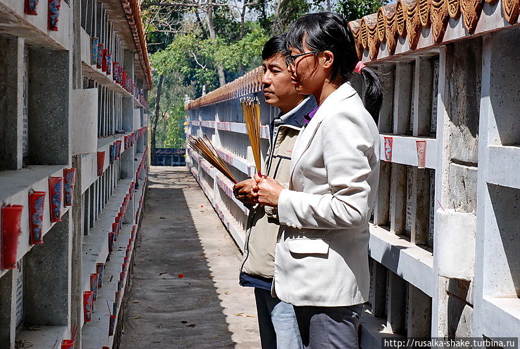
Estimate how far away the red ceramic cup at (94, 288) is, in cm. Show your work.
Opposite edges: (94, 273), (94, 300)
True size ≈ 16.6 cm
Size in pixels = 300 - 273 = 27 px
Focal length ≈ 700 px
Depth = focal length * true size / size in pixels = 700 * 16.6 / 27 = 430.4 cm
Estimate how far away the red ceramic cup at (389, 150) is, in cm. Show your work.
Opposite edges: (388, 136), (388, 161)
True size ≈ 14.7 cm
Size in pixels = 161 - 136 = 25 px
Depth = focal length * true size / size in pixels = 700 * 14.7 / 25 = 411.6 cm
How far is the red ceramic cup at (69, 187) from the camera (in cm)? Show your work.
Opposite edges: (69, 168), (69, 206)
True size ≈ 15.2 cm
Size in pixels = 206 - 168 = 38 px
Depth = focal length * true size / size in pixels = 700 * 15.2 / 38 = 280.0 cm
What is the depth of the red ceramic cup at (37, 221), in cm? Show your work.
Opposite edges: (37, 191), (37, 244)
True size ≈ 16.3 cm
Size in pixels = 244 - 191 = 53 px
Depth = focal length * true size / size in pixels = 700 * 16.3 / 53 = 215.3 cm
